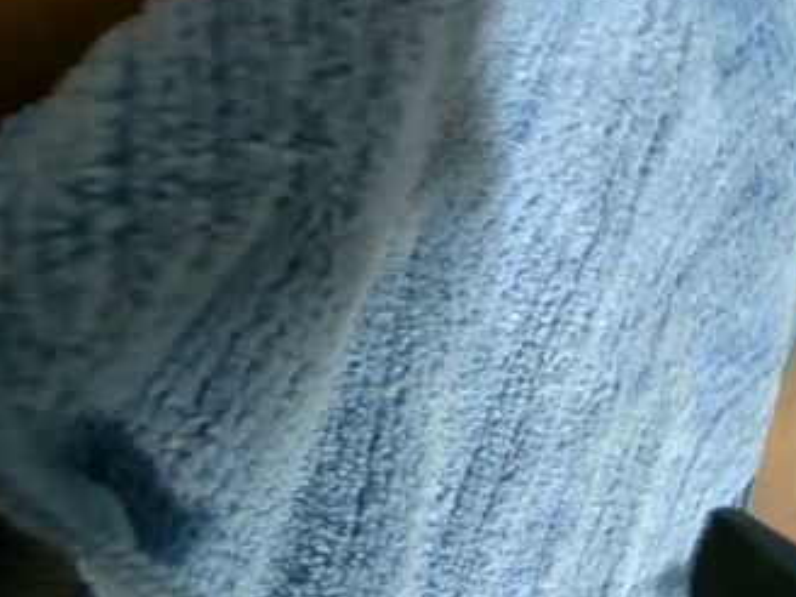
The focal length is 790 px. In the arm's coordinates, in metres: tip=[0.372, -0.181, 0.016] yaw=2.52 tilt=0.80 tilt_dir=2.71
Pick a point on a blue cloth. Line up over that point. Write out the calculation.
Blue cloth: at (401, 236)
Going straight down, the gripper lands at: (252, 470)
Offset right in the image ~ 0.030 m
Offset up in the image ~ 0.029 m
Image right, in the arm's axes = (cos(yaw), sin(yaw)) = (cos(2.52), sin(2.52)) = (-0.813, 0.582)
Image up, in the arm's axes = (-sin(yaw), cos(yaw)) = (-0.582, -0.813)
Move = offset right * image right + offset up * image up = 0.030 * (-0.813, 0.582) + 0.029 * (-0.582, -0.813) = (-0.041, -0.006) m
Goal = tip + move = (0.372, -0.181) + (-0.041, -0.006) = (0.331, -0.187) m
Distance to move = sqrt((-0.041)**2 + (-0.006)**2) = 0.041 m
Already lined up (within 0.02 m)? 0.041 >= 0.02, so no
